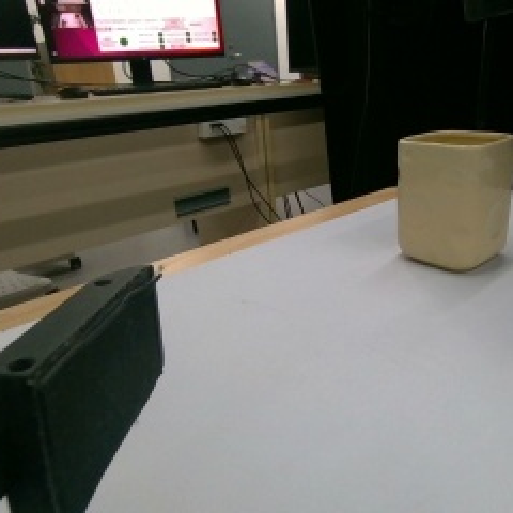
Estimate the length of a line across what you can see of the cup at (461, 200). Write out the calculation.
Actual span ≈ 9.4 cm
Opposite edges: (398, 200), (509, 200)
Apparent span = 509 - 398 = 111 px
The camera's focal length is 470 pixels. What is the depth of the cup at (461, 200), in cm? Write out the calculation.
Depth = focal length × actual span / apparent span = 470 × 9.4 / 111 = 39.8 cm
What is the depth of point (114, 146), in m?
1.354
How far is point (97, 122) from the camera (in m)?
1.016
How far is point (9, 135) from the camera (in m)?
0.921
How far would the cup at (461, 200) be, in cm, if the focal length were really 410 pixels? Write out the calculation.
Depth = focal length × actual span / apparent span = 410 × 9.4 / 111 = 34.7 cm
